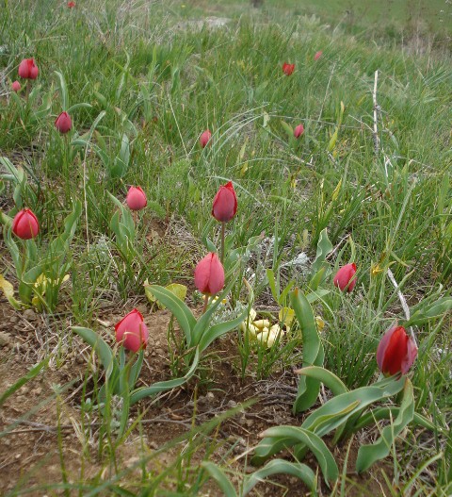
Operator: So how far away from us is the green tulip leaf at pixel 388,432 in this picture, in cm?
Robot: about 83.2 centimetres
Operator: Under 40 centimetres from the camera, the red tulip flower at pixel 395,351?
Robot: no
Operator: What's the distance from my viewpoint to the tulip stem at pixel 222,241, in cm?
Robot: about 101.8 centimetres
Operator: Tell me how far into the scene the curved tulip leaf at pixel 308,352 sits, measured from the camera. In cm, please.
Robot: about 89.7 centimetres
